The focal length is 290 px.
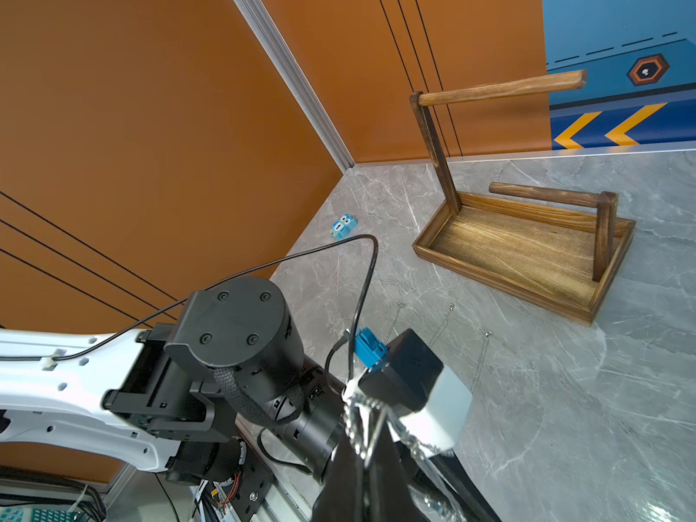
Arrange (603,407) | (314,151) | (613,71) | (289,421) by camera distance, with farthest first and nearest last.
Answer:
(314,151), (613,71), (603,407), (289,421)

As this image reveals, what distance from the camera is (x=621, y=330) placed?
13.79 inches

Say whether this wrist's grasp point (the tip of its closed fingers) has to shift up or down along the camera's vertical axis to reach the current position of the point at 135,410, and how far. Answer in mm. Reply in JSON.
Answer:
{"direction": "down", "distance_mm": 48}

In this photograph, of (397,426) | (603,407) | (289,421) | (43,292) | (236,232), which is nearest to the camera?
(397,426)

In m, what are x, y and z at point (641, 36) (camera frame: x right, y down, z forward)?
(0.437, -0.310, 0.400)

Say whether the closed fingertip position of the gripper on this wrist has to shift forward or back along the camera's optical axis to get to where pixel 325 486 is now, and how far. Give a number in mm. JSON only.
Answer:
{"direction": "back", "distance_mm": 30}

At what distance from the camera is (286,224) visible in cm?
91.2

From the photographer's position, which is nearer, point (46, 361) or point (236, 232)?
point (46, 361)

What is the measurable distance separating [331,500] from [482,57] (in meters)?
0.69

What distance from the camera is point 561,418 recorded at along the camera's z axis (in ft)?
1.10

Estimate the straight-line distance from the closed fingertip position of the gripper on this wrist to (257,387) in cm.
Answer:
11.7

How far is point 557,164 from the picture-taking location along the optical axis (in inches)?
21.68

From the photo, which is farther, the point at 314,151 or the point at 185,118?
the point at 314,151

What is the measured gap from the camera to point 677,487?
0.863ft

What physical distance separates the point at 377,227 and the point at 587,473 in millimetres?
547

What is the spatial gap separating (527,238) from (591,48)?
0.30 metres

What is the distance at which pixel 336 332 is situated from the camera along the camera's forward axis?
1.973 feet

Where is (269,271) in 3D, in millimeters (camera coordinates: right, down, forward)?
(-223, 26, 853)

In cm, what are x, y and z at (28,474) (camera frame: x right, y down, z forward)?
(-59.9, 37.7, 59.9)

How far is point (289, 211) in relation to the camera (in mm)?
911

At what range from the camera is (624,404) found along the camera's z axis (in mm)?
313

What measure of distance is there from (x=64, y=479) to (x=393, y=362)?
0.87 m

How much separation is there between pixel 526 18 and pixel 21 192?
36.14 inches

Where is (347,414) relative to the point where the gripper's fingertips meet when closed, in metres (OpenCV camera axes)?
(-0.006, -0.002, 0.000)

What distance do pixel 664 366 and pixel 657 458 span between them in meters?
0.09

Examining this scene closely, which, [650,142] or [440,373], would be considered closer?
[440,373]

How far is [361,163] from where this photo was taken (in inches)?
39.60
